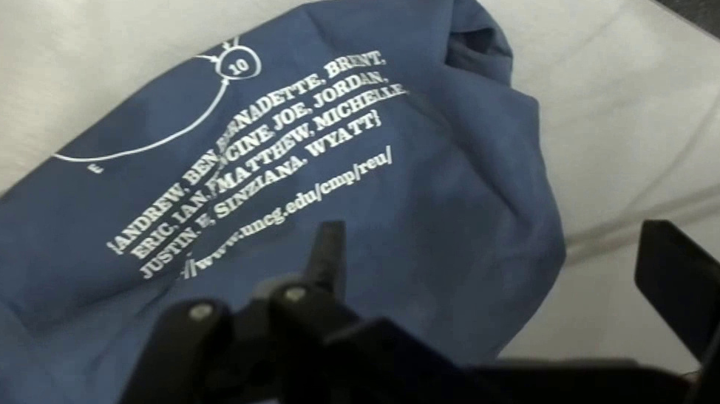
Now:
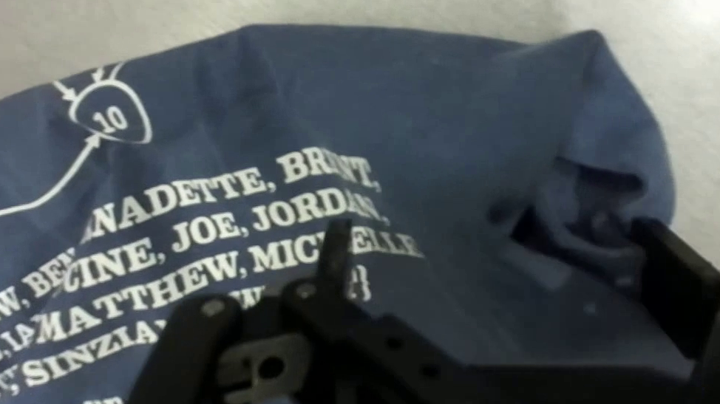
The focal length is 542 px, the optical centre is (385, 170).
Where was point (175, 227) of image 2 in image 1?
[273, 118]
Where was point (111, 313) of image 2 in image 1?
[254, 168]
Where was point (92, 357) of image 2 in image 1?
[248, 196]
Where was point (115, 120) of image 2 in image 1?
[241, 66]
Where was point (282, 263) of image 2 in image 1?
[332, 121]
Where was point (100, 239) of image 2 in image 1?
[243, 129]
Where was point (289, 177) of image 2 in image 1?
[331, 74]
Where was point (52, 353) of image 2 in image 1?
[230, 196]
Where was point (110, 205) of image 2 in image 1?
[244, 111]
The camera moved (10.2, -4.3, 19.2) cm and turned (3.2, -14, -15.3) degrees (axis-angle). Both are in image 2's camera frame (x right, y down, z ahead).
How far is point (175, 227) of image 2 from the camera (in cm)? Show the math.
In image 1: (273, 118)
Lens distortion: small
With the camera's turn undone = (273, 118) rotated by (-3.2, 14, 15.3) degrees = (419, 139)
Shift in x = 419 - 175 = 244 px
Pixels from centre = 419 - 385 = 34 px
Depth = (focal length * move right - pixels from centre * move ahead) / shift = (542 * 10.2 - 34 * 19.2) / 244 = (5528.4 - 652.8) / 244 = 4875.6 / 244 = 20.0 cm
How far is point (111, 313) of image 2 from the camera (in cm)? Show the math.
In image 1: (254, 168)
Lens distortion: small
With the camera's turn undone = (254, 168) rotated by (-3.2, 14, 15.3) degrees = (388, 182)
Shift in x = 388 - 111 = 277 px
Pixels from centre = 388 - 385 = 3 px
Depth = (focal length * move right - pixels from centre * move ahead) / shift = (542 * 10.2 - 3 * 19.2) / 277 = (5528.4 - 57.6) / 277 = 5470.8 / 277 = 19.8 cm
